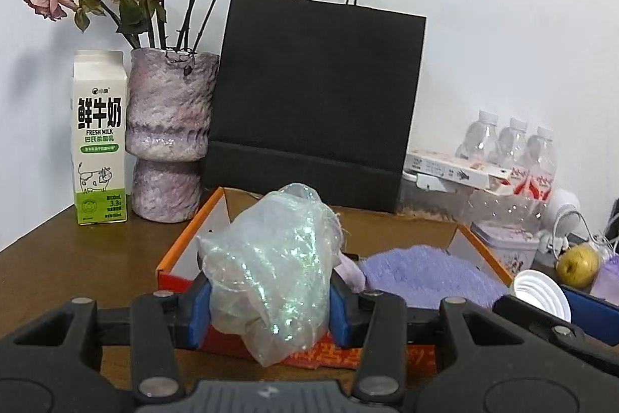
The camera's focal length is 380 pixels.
Question: To look directly at the mottled pink-grey vase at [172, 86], should a person sharing the camera's viewpoint turn left or right?
Answer: Left

Question: Sliding the camera sideways to centre the milk carton at [99, 77], which way should it move, right or left?
Answer: Left

Question: If the purple knitted cloth at [423, 275] were pushed sideways toward the image's middle, would it go right or left?
Answer: Left

